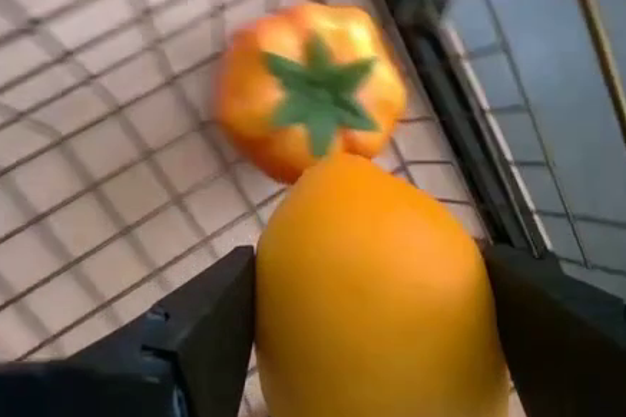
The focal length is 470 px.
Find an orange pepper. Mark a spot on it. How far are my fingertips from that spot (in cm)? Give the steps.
Where the fingertips would meet: at (371, 275), depth ≈ 10.9 cm
Orange pepper: at (311, 96), depth ≈ 18.0 cm
Forward = object depth - fingertip depth = 18.0 - 10.9 = 7.1 cm
Right of the fingertips ≈ -1.6 cm
Down from the fingertips ≈ -5.7 cm
Total distance = √(forward² + right² + down²) = √(7.1² + (-1.6)² + (-5.7)²) = 9.2 cm
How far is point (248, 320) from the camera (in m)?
0.095
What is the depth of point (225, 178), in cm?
23.7
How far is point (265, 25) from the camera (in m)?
0.179
